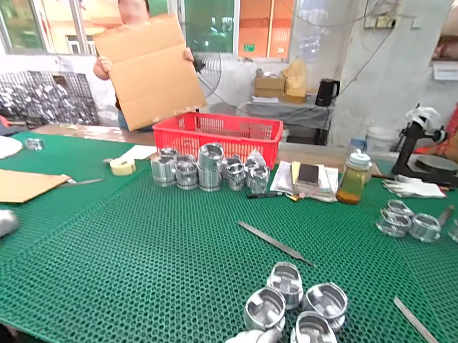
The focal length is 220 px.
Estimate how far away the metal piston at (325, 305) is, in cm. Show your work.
Edges: (305, 292), (345, 319)
Actual span ≈ 9.4 cm
Span in the image = √((345 - 305)² + (319 - 292)²) = 48 px
Distance from the camera = focal length × actual span / span in the image = 220 × 9.4 / 48 = 43.1 cm
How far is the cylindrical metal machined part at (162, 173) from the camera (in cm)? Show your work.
Edges: (162, 155), (162, 187)
Actual span ≈ 12.7 cm
Span in the image = 187 - 155 = 32 px
Distance from the camera = focal length × actual span / span in the image = 220 × 12.7 / 32 = 87.3 cm
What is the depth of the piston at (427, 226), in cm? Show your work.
Edges: (409, 229), (441, 229)
Actual span ≈ 9.2 cm
Span in the image = 441 - 409 = 32 px
Distance from the camera = focal length × actual span / span in the image = 220 × 9.2 / 32 = 63.2 cm
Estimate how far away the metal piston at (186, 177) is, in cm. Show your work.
Edges: (186, 161), (186, 190)
Actual span ≈ 11.4 cm
Span in the image = 190 - 161 = 29 px
Distance from the camera = focal length × actual span / span in the image = 220 × 11.4 / 29 = 86.5 cm
